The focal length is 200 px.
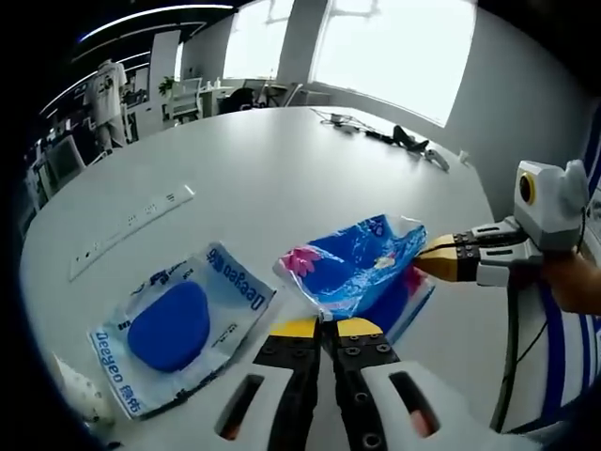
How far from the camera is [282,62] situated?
2022mm

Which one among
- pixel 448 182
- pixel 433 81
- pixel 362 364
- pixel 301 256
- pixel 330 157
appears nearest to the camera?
pixel 362 364

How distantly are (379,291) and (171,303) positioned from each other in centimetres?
19.2

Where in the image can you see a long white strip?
(131, 229)

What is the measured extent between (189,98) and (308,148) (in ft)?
9.10

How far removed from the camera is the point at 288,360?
0.07m

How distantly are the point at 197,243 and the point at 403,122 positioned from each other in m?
2.13

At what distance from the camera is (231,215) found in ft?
0.90

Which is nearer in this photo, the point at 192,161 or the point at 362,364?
the point at 362,364

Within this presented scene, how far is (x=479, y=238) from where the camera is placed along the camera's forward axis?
0.481 feet

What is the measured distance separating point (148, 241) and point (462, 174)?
1.14m

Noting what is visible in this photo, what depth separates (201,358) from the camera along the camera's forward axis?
0.404 feet

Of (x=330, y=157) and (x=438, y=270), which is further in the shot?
(x=330, y=157)

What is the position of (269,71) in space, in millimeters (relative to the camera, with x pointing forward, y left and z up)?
(2275, 790, 2483)

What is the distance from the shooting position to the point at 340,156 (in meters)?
0.51

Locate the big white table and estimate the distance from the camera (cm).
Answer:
[311,160], 45.8 cm

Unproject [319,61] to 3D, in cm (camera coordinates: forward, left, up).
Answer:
(181.3, 0.1, 213.1)

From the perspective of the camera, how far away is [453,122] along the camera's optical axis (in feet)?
4.62

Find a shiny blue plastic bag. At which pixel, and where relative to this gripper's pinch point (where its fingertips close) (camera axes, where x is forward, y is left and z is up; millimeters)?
[362,272], offset (16, -33, 21)

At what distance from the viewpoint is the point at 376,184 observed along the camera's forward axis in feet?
1.41
